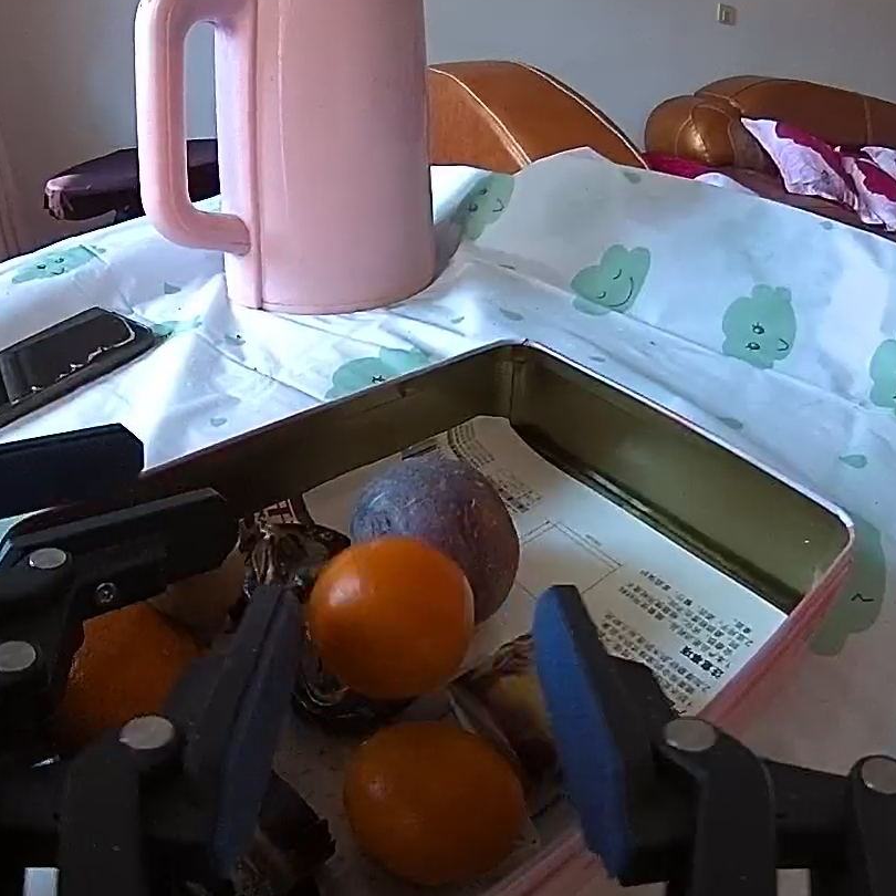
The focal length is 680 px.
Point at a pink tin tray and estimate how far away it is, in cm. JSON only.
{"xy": [825, 585], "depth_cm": 14.5}
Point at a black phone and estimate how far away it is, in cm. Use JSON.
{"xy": [37, 361], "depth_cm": 33.3}
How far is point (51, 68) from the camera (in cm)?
179.9
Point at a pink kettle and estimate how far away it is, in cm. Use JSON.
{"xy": [304, 129], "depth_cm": 34.3}
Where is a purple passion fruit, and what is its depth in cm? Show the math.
Location: (436, 519)
Edges: (370, 476), (517, 569)
Size in the image = √((517 - 370)² + (569 - 476)²) = 174 px
True size ≈ 4.8 cm
Distance from the camera = focal length · true size / size in the image = 680 · 4.8 / 174 = 18.8 cm
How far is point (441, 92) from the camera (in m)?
1.349
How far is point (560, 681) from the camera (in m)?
0.096
